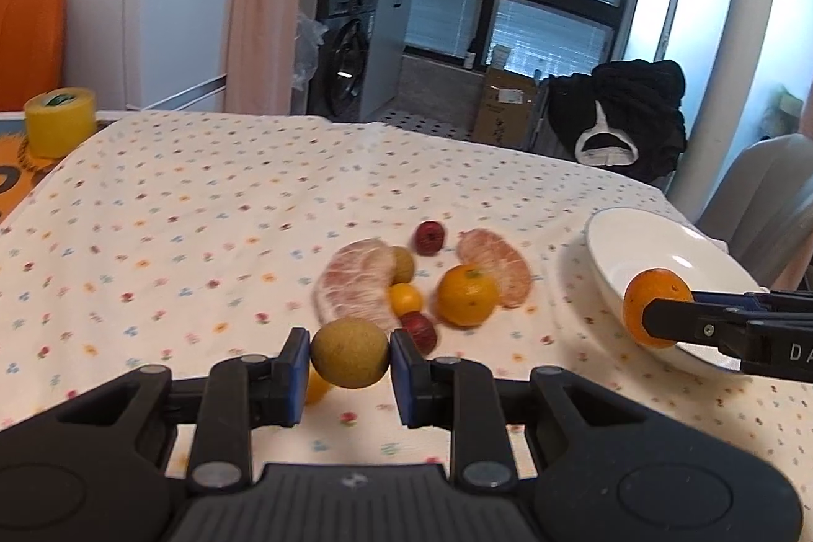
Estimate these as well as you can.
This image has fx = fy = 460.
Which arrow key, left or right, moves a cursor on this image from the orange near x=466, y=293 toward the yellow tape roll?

Left.

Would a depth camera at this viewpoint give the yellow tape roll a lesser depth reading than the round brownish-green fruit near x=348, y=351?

No.

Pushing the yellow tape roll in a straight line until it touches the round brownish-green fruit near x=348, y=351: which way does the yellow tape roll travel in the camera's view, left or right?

Right.

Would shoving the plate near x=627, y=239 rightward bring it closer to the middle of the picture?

No.

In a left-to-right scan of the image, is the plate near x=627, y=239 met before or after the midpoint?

After.

